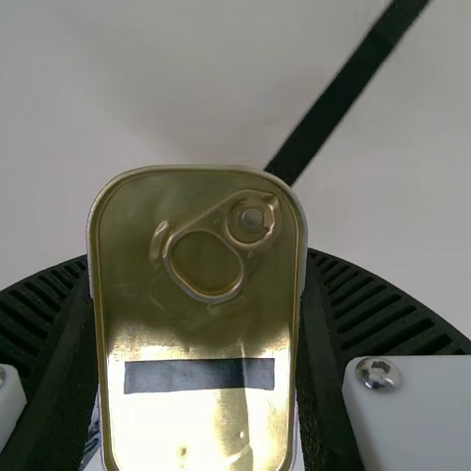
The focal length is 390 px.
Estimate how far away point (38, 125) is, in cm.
22.1
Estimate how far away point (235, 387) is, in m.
0.100
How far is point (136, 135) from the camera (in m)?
0.223
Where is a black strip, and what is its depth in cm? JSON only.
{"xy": [226, 373], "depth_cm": 9.9}
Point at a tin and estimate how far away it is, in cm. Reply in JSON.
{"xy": [197, 247], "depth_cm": 9.7}
